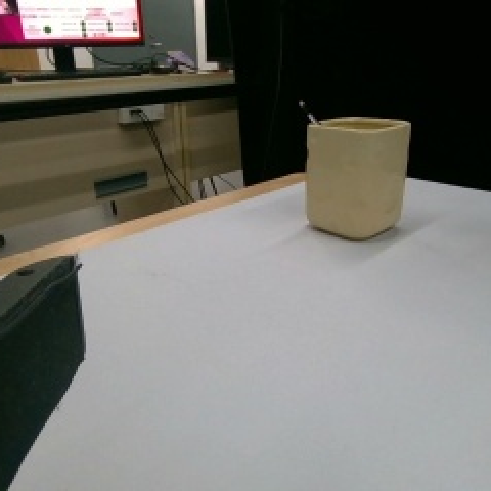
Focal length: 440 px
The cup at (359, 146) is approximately 3.7 inches in width.
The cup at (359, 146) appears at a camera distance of 15.8 inches.
